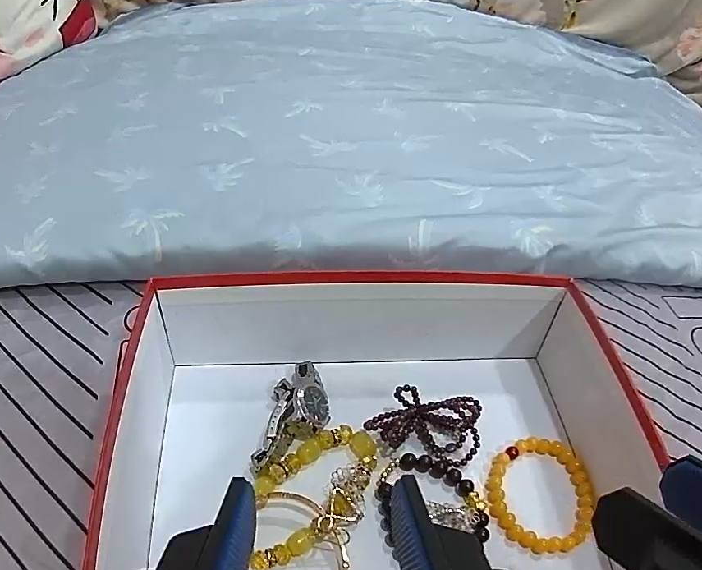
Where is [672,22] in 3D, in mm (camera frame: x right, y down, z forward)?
(731, -626, 865)

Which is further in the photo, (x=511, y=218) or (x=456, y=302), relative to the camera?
(x=511, y=218)

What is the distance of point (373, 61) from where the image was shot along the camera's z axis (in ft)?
2.144

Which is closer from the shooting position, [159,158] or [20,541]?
[20,541]

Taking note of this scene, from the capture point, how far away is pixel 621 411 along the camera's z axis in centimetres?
21.1

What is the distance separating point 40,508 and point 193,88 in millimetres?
466

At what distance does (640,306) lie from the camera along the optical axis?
0.354 meters

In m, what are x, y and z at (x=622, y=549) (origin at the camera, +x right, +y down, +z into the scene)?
(0.067, 0.061, 0.097)

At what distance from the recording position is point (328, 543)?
20.1cm

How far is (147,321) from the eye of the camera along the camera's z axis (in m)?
0.224

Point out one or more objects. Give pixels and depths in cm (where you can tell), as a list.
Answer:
- red-rimmed white box [125,433]: 18.3 cm
- light blue quilt [363,153]: 41.7 cm
- yellow bead bracelet [309,453]
- orange bead bracelet [539,507]
- dark purple bead strand [433,420]
- silver watch [301,400]: 24.3 cm

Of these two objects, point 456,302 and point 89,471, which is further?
point 456,302

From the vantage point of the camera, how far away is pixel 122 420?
7.09 inches

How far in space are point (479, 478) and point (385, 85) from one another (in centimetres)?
47.6

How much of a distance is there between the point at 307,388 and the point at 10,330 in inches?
8.17

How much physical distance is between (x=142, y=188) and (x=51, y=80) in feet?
1.289

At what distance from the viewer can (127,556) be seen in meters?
0.161

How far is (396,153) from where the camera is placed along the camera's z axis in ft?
1.394
